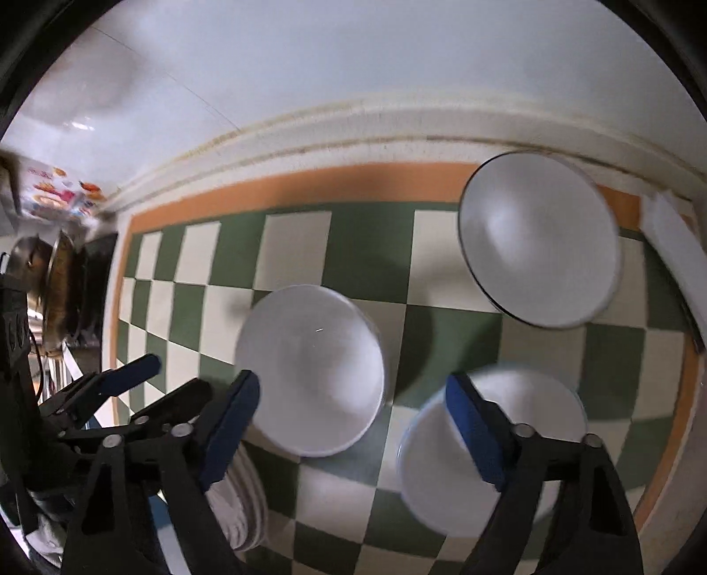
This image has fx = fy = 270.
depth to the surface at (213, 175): 12.3 inches
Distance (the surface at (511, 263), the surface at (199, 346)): 12.7 inches
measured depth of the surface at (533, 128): 6.1 inches
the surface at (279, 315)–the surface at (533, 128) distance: 10.2 inches
